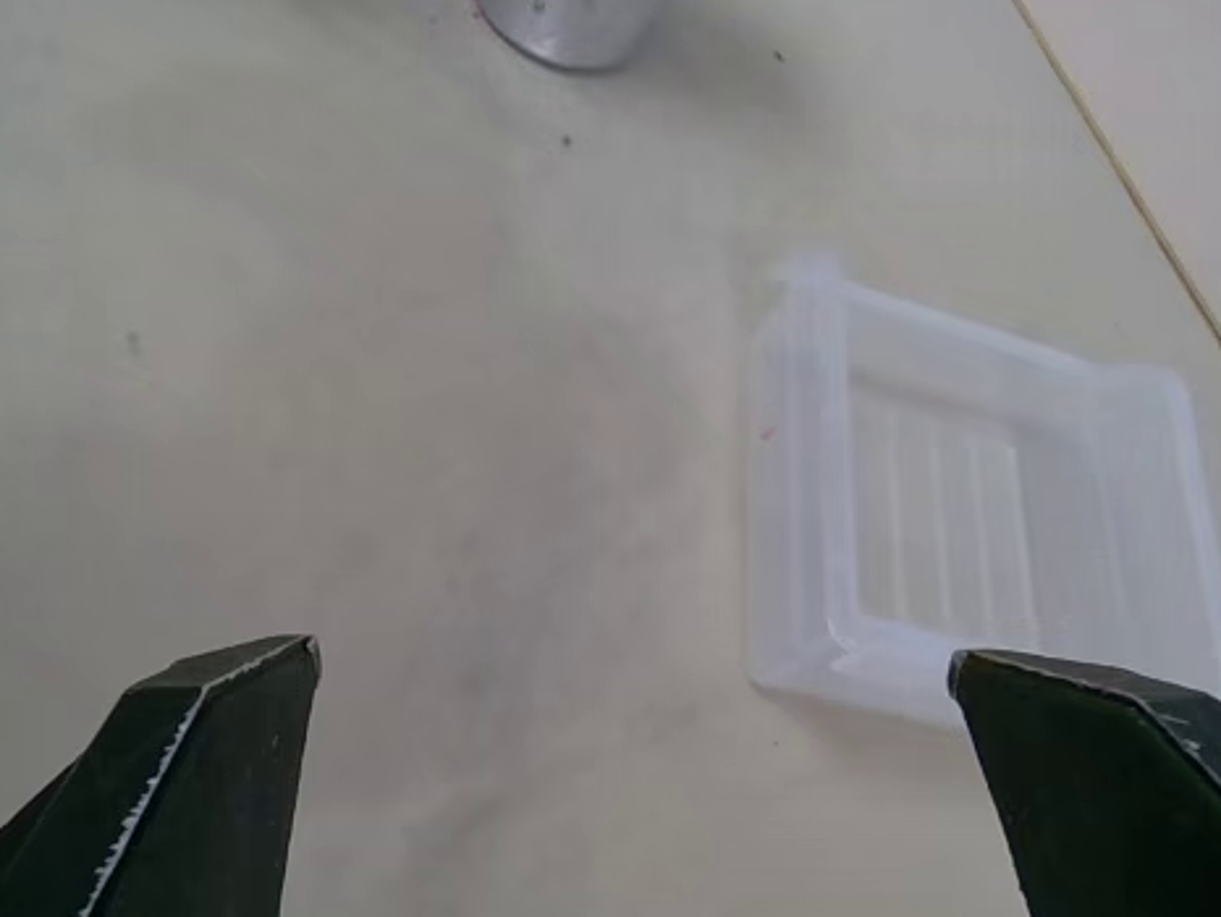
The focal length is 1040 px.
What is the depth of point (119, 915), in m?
0.06
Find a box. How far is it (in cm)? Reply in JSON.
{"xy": [994, 520], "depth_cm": 26.5}
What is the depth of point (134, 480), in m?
0.20
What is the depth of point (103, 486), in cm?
19.5
